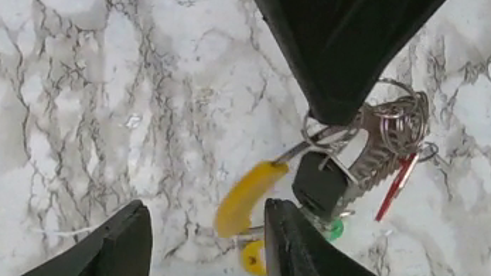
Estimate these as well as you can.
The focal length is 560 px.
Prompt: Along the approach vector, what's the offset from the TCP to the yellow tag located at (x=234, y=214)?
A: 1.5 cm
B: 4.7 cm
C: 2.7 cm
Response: B: 4.7 cm

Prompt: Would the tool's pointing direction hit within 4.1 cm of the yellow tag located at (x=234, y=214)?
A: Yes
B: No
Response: B: No

